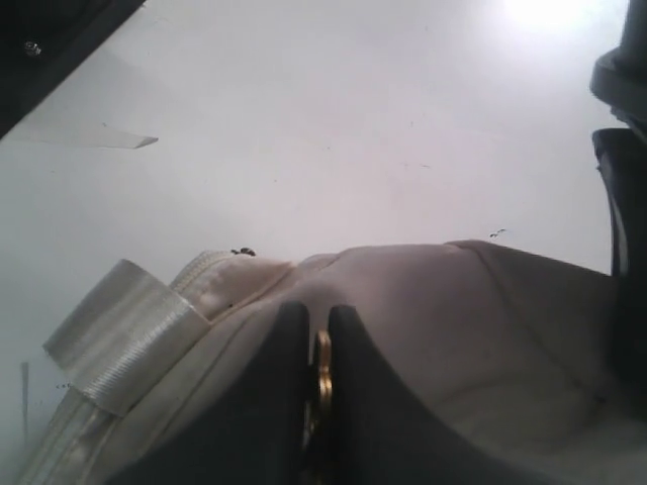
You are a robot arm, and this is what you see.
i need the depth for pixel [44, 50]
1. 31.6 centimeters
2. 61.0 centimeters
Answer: 1
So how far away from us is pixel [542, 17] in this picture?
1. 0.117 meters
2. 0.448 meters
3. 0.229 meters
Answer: 2
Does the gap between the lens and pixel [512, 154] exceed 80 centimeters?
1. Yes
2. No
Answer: 2
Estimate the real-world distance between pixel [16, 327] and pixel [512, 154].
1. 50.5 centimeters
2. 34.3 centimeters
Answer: 2
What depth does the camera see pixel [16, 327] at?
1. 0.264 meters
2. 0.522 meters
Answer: 1
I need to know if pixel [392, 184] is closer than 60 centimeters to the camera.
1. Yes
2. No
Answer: 1
